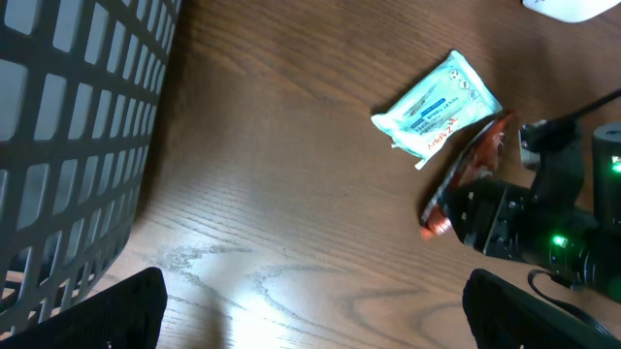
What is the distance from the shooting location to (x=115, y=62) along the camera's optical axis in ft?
0.59

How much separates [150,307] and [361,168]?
29.3 centimetres

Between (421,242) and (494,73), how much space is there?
0.731 ft

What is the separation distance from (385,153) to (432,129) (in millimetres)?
58

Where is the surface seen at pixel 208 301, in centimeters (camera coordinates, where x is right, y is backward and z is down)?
(-11.8, -35.4, 14.2)

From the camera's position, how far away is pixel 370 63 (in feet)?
1.15

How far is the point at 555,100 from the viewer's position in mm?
393

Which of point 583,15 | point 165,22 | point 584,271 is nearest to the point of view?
point 584,271

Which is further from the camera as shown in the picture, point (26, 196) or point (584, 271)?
point (584, 271)

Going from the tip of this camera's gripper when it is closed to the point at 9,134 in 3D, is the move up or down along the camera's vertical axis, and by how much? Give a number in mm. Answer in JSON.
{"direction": "up", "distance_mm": 48}

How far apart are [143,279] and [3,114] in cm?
7.7

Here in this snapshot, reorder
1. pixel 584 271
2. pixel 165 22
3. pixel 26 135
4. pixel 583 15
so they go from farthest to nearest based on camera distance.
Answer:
pixel 583 15, pixel 165 22, pixel 584 271, pixel 26 135

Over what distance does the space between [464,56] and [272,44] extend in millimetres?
222

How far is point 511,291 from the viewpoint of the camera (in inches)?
2.99

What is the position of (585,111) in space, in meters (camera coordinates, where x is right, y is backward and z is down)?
(0.343, -0.391, -0.080)

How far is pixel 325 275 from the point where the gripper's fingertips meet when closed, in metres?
0.29

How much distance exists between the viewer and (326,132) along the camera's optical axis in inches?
13.85

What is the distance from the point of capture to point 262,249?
357mm

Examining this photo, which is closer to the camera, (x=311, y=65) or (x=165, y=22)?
(x=165, y=22)

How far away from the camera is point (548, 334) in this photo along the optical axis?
62 mm

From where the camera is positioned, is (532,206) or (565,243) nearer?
(565,243)

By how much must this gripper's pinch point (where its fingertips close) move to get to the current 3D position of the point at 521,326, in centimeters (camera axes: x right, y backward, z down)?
(4.8, 2.5, 0.0)

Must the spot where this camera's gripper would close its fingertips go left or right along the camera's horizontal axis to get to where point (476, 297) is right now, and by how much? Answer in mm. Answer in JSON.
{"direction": "right", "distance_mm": 47}

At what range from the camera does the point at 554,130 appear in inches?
10.68

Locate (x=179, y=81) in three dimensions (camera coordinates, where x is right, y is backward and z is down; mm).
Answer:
(-136, -321, -96)

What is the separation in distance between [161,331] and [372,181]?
0.29m

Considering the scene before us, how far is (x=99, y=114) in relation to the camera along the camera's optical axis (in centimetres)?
17.5
